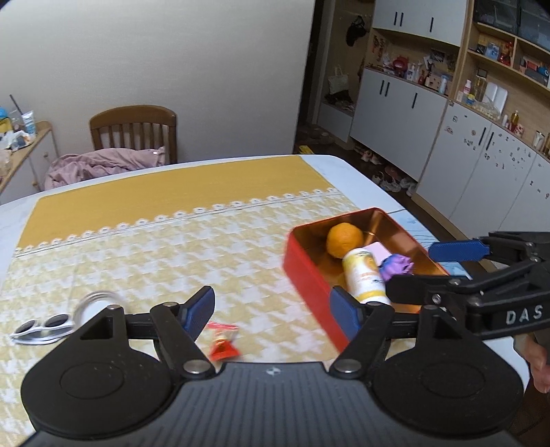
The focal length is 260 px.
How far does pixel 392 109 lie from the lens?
6.594ft

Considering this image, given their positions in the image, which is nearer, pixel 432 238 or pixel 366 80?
pixel 432 238

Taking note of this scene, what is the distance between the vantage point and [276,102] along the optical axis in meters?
1.261

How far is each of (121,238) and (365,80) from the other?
264.6 centimetres

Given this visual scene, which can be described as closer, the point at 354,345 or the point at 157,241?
the point at 354,345

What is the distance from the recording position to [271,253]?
15.36 inches

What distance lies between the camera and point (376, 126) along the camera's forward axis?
225.9cm

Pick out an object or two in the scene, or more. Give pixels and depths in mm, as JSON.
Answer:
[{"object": "yellow patterned cloth", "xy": [172, 247], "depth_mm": 374}, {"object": "red tin", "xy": [309, 275], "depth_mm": 300}, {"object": "round tape roll", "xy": [92, 302], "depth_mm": 257}, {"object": "worktop", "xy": [358, 175], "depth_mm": 639}, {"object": "purple toy", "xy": [396, 264], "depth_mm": 322}]

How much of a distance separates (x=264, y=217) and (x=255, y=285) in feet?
0.484

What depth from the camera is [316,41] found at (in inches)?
97.89

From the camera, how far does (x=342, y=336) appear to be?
0.855 ft

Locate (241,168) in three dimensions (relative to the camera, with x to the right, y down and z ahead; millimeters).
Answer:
(-72, -139, 576)

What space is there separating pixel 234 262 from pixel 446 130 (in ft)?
6.701

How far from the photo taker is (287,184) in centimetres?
54.7

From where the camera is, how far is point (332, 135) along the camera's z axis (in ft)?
9.443

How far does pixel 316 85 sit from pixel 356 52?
2.253 ft

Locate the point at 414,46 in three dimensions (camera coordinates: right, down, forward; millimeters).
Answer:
(1412, -1819, 1790)
